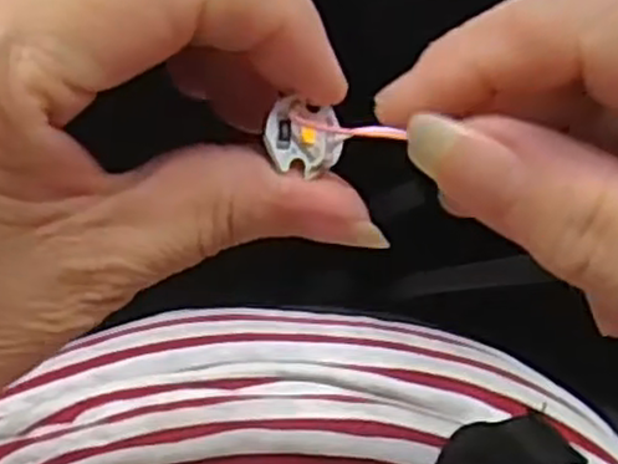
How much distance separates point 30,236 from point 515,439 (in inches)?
7.56

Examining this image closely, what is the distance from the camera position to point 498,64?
0.140 metres

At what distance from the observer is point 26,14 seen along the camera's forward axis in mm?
120

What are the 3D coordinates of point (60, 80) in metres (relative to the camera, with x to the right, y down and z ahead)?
(-0.035, -0.021, 0.122)

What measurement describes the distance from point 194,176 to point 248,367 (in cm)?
15.2

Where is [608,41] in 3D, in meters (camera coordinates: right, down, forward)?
(0.044, -0.028, 0.130)

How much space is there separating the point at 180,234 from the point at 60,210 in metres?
0.022

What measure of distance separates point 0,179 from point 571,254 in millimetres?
88

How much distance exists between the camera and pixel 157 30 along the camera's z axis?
12.7 centimetres

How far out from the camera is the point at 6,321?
13.9 cm

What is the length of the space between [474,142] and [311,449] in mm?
136

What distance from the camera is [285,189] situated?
0.505 ft

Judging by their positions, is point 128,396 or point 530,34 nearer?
point 530,34

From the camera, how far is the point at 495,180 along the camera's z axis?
143mm

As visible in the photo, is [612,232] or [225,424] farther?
[225,424]

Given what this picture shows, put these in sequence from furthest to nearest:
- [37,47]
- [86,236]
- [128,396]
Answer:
[128,396] > [86,236] > [37,47]

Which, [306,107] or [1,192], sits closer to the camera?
[1,192]

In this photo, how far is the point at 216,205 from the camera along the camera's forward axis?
15.1cm

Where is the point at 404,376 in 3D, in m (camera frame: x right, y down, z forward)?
(0.032, 0.049, 0.301)

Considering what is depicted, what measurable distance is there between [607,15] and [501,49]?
17mm

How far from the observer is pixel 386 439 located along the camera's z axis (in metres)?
0.256

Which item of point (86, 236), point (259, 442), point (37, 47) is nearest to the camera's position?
point (37, 47)

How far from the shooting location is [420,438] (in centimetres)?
26.1
